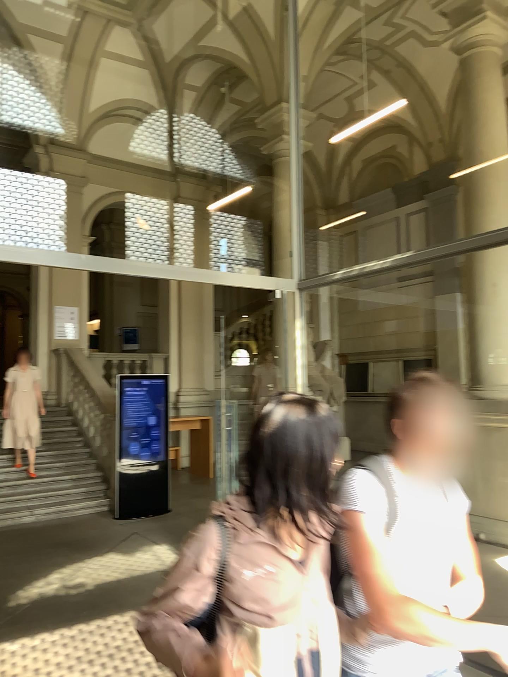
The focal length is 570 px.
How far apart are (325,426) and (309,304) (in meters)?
2.51

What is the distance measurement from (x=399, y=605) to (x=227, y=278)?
8.22ft

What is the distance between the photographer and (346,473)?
5.44 ft

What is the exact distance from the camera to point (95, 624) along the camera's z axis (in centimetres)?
393

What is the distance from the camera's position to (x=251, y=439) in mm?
1357

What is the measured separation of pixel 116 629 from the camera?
3.84 m

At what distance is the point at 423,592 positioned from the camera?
61.3 inches

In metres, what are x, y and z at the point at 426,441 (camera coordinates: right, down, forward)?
(0.47, 0.30, 1.55)

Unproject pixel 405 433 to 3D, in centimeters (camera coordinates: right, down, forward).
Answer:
(42, 28, 157)

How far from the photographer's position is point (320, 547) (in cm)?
135

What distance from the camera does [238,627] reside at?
1.31 meters

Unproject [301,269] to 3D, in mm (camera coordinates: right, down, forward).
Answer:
(328, -413, 3799)

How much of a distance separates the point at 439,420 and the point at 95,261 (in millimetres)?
2121

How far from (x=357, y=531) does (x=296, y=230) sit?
8.90 ft

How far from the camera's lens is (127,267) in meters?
3.09

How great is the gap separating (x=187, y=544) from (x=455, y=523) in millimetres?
806

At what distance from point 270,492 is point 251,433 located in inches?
5.6

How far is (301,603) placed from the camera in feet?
4.37
